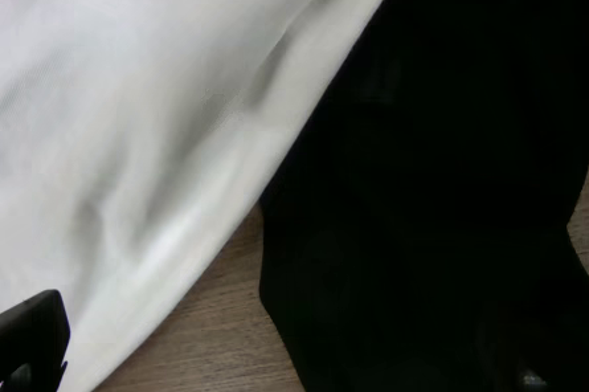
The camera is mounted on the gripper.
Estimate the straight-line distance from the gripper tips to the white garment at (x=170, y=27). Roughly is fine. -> The gap is 12 centimetres.
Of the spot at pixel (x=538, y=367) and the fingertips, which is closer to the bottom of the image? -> The spot at pixel (x=538, y=367) is closer to the bottom edge than the fingertips.
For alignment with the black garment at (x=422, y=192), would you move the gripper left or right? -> It's right for the black garment at (x=422, y=192).
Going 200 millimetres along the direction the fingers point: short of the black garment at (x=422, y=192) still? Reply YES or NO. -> NO
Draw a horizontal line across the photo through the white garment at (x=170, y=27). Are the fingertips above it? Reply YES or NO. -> NO.
